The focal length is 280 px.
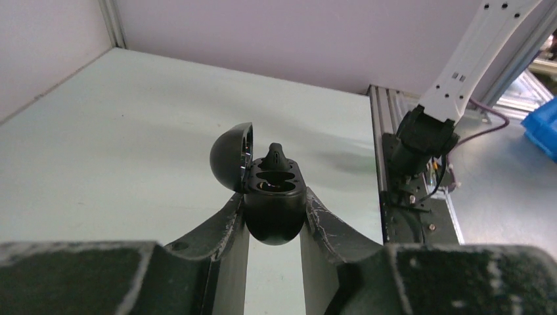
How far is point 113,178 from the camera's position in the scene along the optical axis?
464mm

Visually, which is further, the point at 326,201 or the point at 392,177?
the point at 392,177

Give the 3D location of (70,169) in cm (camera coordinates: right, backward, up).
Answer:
(-35.0, -46.6, -2.0)

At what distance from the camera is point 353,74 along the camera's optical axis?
0.76m

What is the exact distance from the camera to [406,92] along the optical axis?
771mm

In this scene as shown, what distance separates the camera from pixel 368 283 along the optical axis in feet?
0.14

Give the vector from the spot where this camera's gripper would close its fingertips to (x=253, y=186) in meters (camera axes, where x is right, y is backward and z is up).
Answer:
(-0.008, 0.045, 0.008)

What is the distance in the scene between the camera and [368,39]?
69.5 cm

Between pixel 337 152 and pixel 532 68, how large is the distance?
1008mm

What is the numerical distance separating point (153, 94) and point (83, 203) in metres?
0.30

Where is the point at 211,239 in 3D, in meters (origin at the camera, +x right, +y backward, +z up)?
(-0.019, -0.080, -0.023)

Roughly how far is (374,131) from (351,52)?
0.23 metres

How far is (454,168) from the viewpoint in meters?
0.57

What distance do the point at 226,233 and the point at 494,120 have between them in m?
0.87

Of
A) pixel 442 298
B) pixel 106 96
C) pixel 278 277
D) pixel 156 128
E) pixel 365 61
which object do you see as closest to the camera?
pixel 442 298

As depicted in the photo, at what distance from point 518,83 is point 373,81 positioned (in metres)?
0.51

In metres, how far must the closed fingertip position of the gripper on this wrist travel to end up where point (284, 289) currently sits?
0.27

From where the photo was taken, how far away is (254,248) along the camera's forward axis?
1.339 feet

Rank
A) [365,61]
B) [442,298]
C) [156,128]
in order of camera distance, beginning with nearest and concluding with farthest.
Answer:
1. [442,298]
2. [156,128]
3. [365,61]

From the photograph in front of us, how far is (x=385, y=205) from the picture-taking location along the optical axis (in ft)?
1.60

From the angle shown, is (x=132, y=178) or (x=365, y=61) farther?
(x=365, y=61)

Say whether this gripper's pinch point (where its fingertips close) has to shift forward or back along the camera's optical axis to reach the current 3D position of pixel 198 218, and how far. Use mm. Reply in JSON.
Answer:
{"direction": "forward", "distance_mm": 281}

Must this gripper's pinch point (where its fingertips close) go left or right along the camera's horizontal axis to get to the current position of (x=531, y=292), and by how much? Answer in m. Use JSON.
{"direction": "right", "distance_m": 0.028}

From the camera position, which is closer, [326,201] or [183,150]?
[326,201]

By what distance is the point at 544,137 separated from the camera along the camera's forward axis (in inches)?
25.30

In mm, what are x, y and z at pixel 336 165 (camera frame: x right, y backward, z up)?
(108, -548, -14)

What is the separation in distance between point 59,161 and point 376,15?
27.97 inches
